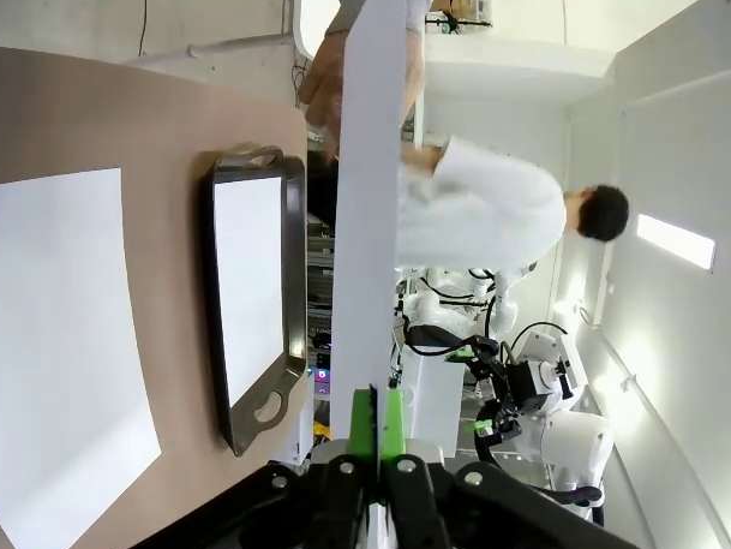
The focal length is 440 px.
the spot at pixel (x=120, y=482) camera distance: 33.6 cm
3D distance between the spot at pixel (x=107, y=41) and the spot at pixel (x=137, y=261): 128.2 cm
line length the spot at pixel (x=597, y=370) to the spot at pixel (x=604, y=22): 352.7 cm
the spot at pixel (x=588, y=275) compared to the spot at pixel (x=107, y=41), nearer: The spot at pixel (x=107, y=41)
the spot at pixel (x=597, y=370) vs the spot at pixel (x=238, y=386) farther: The spot at pixel (x=597, y=370)
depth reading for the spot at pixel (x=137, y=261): 36.4 cm
